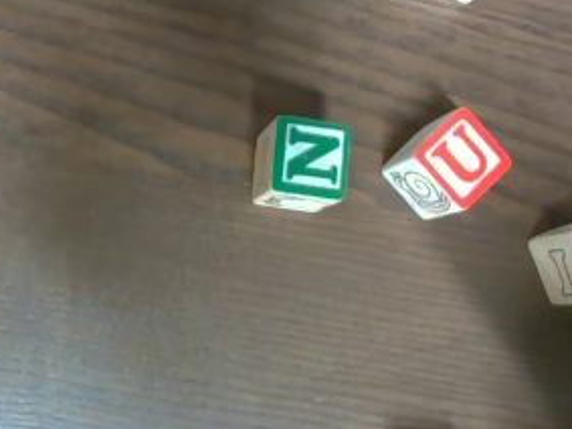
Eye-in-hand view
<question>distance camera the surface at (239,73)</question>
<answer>11.0 inches</answer>
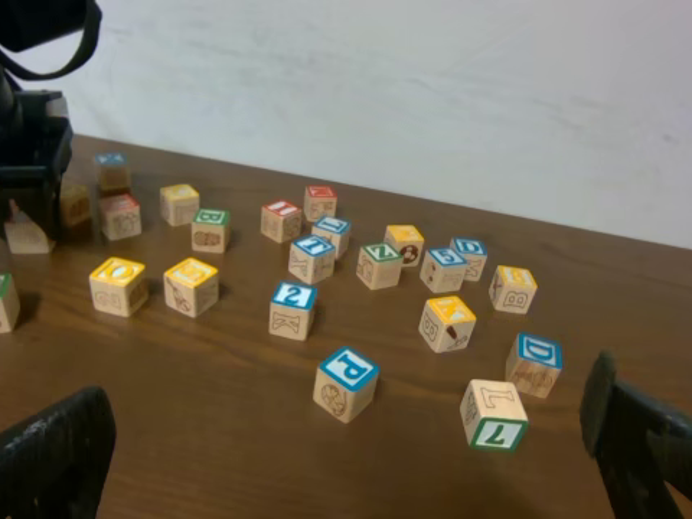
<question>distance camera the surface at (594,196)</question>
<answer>23.4 inches</answer>
